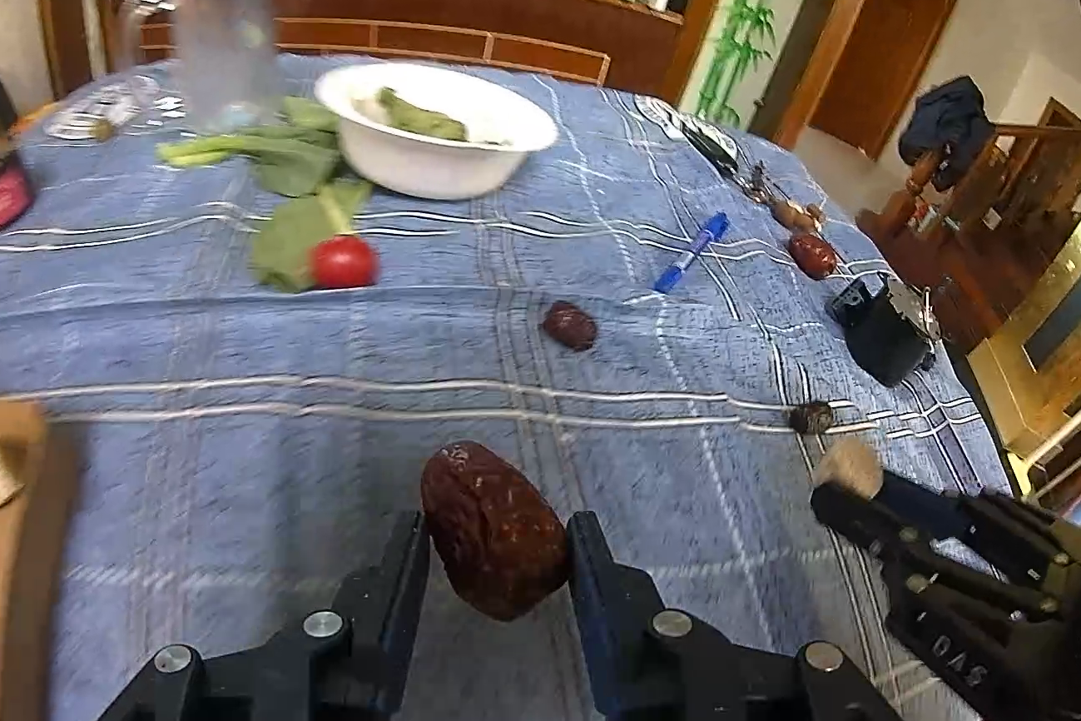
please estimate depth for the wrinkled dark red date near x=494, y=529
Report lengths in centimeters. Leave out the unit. 10.9
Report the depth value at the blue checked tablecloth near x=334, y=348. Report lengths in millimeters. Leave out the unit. 220
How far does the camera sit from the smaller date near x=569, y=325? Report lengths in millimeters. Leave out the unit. 239
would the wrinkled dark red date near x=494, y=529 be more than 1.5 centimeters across Yes.
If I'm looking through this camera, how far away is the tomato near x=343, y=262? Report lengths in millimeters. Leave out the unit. 226
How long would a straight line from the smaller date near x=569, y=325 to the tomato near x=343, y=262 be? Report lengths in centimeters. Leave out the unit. 11.1
